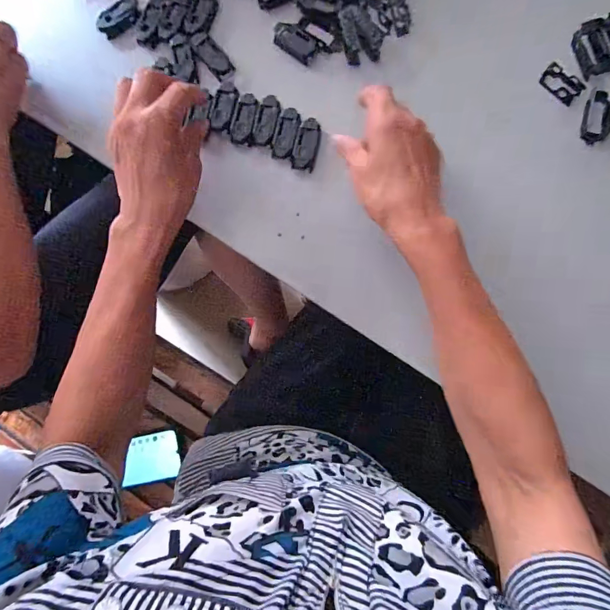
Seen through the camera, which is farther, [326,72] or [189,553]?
[326,72]

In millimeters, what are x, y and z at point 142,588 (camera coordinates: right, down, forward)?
(-80, 139, 188)

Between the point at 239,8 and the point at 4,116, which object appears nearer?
the point at 4,116

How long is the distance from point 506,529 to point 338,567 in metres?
0.13

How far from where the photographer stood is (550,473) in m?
0.27

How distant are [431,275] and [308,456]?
23.8 cm

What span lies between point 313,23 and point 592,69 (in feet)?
0.90

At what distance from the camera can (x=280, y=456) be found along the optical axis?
421 mm

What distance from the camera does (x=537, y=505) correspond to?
264 mm

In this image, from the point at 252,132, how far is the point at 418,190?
0.19 metres

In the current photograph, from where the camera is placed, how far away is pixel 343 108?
14.98 inches

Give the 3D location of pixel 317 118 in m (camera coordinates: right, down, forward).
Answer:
(0.012, -0.184, 0.378)

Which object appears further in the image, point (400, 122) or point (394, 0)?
point (394, 0)

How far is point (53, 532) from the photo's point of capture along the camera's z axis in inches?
9.34

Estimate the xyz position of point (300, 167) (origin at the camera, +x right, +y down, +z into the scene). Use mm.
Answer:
(-4, -137, 381)

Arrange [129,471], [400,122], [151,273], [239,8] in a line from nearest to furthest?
1. [400,122]
2. [151,273]
3. [239,8]
4. [129,471]

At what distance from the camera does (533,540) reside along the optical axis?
258mm

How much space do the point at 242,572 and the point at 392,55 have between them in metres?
0.45

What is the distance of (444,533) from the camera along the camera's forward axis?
318 mm

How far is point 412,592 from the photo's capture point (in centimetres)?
22.3

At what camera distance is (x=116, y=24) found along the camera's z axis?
401 mm

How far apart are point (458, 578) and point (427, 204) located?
0.25 meters

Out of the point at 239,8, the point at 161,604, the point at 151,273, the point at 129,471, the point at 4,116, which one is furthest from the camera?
the point at 129,471
